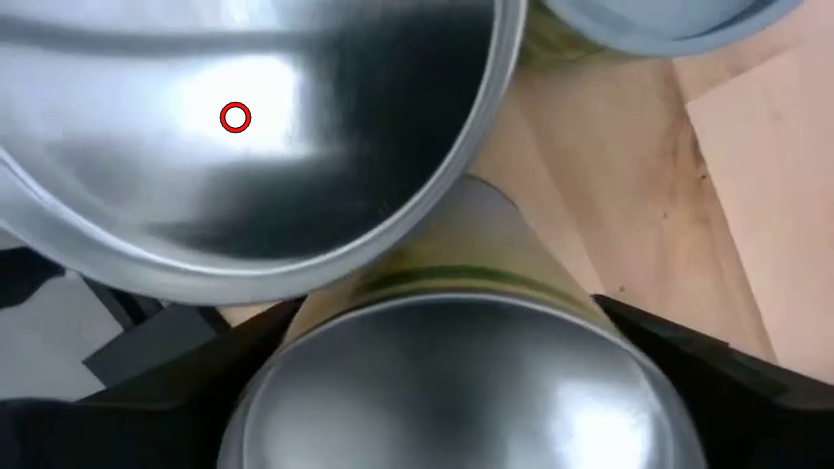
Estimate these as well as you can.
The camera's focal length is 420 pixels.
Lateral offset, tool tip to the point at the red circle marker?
Probably 2.9 centimetres left.
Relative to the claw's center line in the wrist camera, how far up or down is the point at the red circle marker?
Moving 5.2 centimetres up aligns it.
